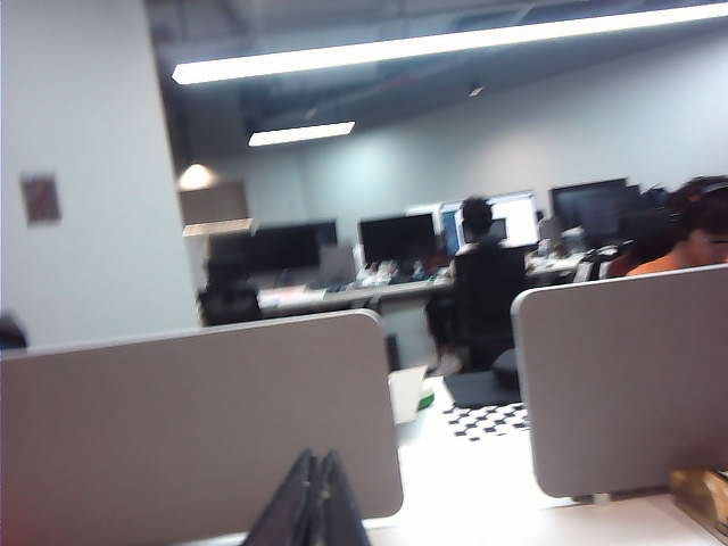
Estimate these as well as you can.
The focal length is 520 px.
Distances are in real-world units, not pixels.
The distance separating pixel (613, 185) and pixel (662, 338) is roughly 4.11 metres.
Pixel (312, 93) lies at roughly 5.65 metres from the camera.
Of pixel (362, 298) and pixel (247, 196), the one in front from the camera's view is pixel (362, 298).
